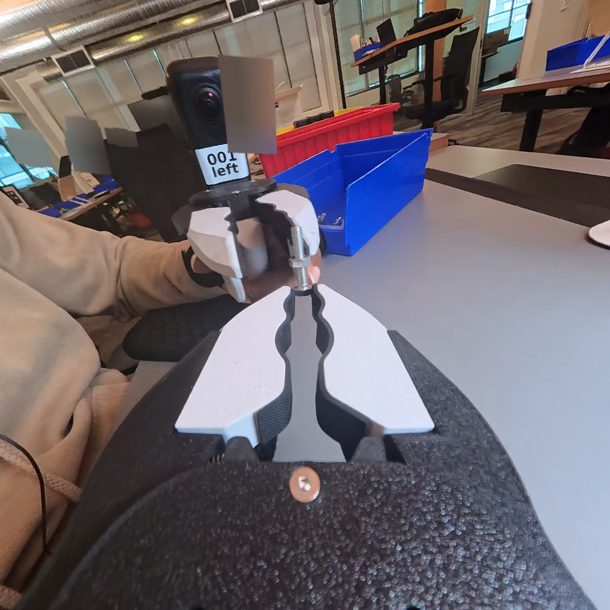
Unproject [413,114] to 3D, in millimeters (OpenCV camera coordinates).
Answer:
(1274, -2239, 3013)

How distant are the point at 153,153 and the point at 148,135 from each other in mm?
82

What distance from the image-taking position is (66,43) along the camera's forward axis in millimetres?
4069

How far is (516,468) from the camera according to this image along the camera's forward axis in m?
0.15

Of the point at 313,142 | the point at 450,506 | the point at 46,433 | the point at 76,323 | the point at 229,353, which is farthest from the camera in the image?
the point at 313,142

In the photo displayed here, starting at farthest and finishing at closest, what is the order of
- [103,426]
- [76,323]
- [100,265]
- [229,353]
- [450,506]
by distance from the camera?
[100,265], [76,323], [103,426], [229,353], [450,506]

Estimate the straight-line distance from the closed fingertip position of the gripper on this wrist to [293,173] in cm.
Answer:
43.8

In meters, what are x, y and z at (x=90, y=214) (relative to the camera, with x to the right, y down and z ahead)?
(-2.694, -1.136, 3.217)

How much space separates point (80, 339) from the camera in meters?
0.29

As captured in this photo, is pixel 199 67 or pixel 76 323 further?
pixel 76 323

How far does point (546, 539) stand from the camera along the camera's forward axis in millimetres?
46

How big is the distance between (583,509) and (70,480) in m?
0.33

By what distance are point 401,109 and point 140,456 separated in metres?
5.54

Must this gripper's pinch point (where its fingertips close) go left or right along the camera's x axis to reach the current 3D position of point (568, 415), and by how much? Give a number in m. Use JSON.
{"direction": "right", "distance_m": 0.167}

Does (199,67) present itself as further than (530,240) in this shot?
No

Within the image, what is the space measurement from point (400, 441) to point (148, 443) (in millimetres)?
60

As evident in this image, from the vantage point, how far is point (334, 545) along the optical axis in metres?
0.04

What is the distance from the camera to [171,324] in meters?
0.33

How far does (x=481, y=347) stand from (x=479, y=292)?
75 mm

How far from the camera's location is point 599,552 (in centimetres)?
11.8

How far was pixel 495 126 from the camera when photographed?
3.54 m

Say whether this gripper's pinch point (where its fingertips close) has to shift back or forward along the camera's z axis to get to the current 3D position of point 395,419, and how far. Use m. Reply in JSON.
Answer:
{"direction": "back", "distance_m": 0.079}

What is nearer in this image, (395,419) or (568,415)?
(395,419)

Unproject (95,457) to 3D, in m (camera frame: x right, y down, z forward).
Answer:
(-0.191, 0.139, 0.233)

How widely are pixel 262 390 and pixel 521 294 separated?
0.28m

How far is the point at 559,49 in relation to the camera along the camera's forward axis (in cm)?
151.9

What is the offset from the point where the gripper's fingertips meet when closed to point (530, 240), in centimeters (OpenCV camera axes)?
(27.0, -6.9, 16.1)
